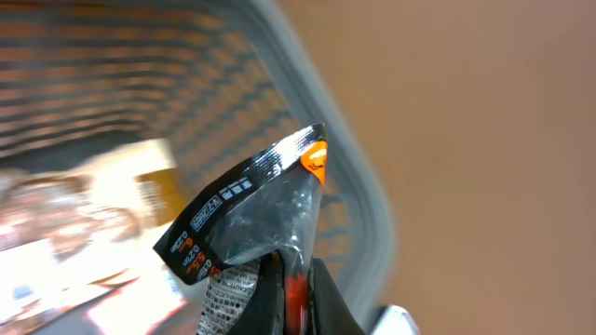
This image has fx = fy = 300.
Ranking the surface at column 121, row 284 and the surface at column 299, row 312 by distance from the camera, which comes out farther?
Farther: the surface at column 121, row 284

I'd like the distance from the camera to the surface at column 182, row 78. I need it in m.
Estimated at 0.356 m.

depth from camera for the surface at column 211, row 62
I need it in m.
0.334 m from the camera.

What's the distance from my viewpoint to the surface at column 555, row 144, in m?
That's 0.444 m.

